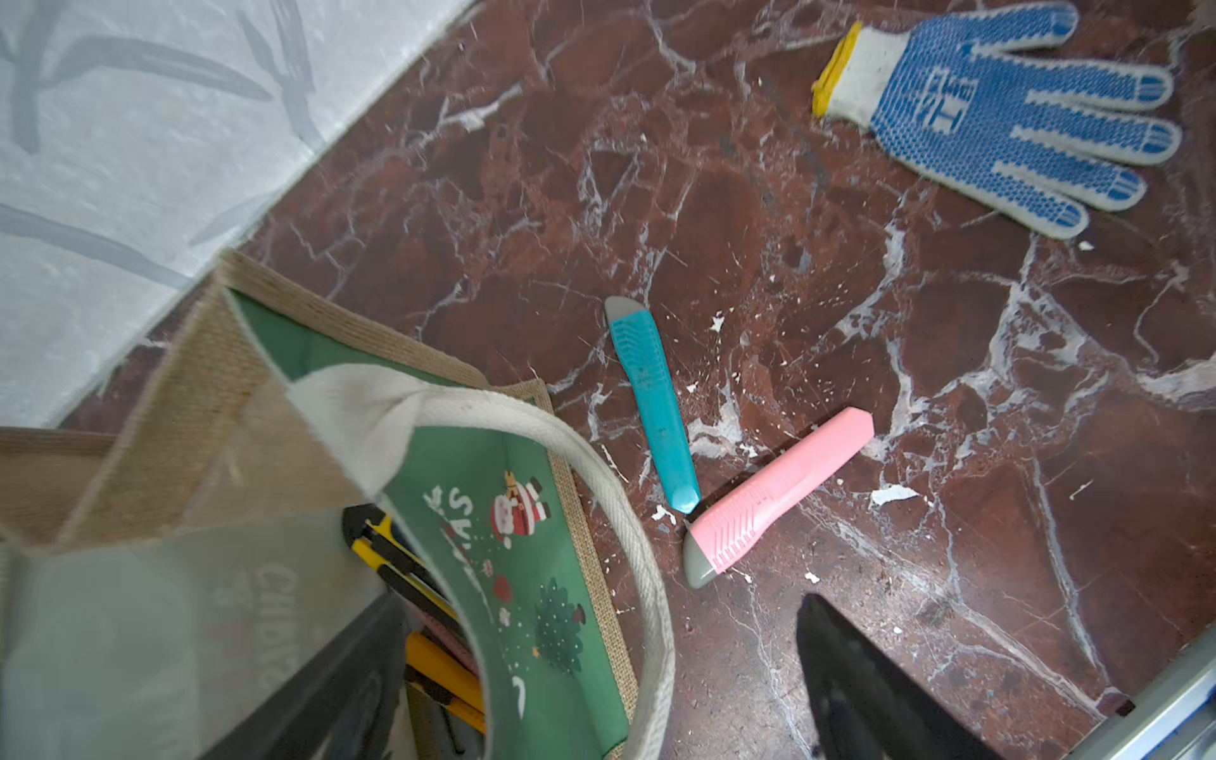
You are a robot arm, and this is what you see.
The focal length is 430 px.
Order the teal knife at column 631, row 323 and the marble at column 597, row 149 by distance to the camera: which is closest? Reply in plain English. Should be the teal knife.
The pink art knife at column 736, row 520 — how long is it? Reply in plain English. I make the pink art knife at column 736, row 520 about 0.16 metres.
